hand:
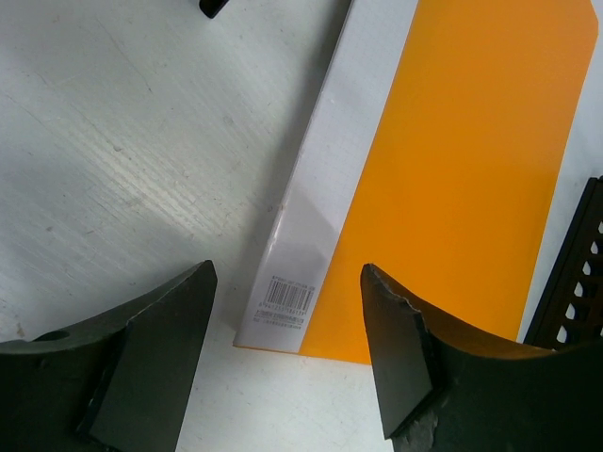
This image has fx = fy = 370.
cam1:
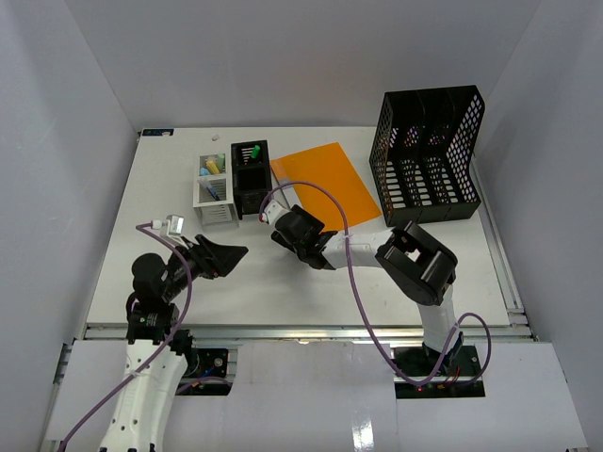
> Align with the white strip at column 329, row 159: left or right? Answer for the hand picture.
right
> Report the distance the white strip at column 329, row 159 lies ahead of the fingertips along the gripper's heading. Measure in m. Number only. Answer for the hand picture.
0.045
